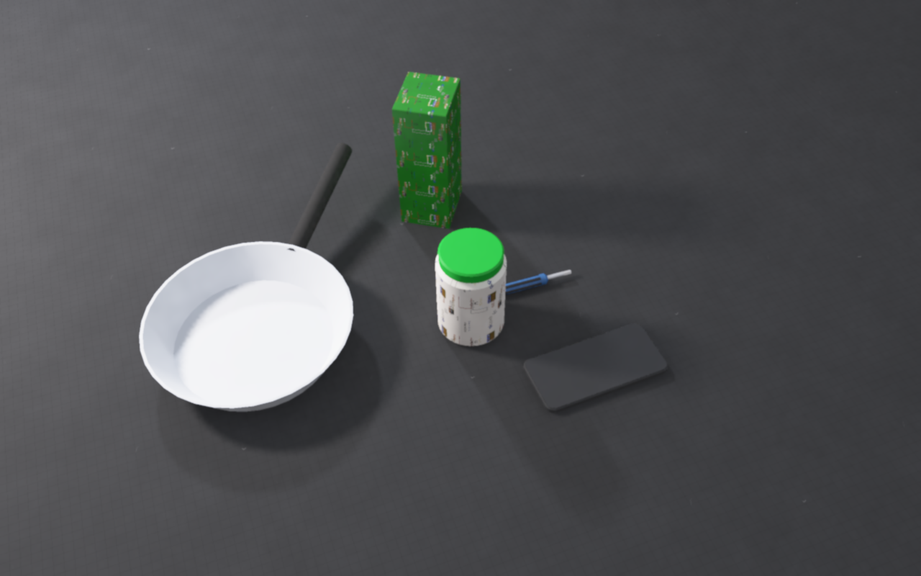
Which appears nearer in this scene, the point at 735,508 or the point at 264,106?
the point at 735,508

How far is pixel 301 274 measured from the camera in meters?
1.080

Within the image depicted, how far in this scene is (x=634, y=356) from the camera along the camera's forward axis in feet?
3.305

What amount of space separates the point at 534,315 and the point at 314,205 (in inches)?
12.15

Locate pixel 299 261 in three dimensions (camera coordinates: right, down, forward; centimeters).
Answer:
(-19.7, -3.2, 107.6)

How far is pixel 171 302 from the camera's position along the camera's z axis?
1041mm

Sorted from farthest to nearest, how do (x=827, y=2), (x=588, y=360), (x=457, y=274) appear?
(x=827, y=2) > (x=588, y=360) > (x=457, y=274)

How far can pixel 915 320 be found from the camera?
41.25 inches

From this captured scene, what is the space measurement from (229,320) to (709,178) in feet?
2.192

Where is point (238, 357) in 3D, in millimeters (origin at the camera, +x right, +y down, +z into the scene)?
(-257, 80, 1017)

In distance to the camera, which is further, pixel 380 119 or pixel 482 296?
pixel 380 119

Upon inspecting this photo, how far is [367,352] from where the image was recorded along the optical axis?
1.025 meters

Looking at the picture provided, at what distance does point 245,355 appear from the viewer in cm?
101.9

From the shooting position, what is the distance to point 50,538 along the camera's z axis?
88.0 centimetres

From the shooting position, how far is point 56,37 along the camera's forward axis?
1450 mm

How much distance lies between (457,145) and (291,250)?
0.245m

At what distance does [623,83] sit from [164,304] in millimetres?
757
